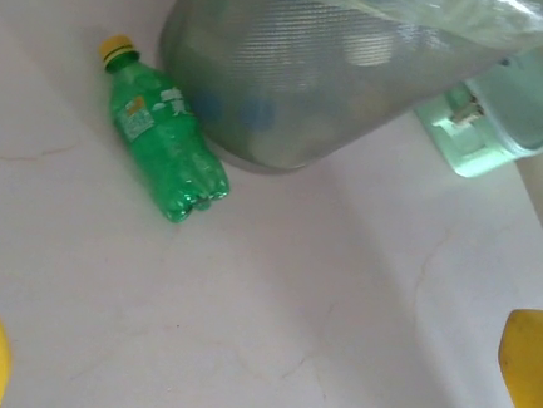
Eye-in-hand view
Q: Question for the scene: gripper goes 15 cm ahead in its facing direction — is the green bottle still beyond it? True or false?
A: true
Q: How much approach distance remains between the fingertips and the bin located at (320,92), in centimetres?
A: 27.3
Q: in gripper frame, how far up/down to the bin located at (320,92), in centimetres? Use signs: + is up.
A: -4.3
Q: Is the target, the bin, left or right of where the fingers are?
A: right
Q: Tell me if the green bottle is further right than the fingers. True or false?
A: false
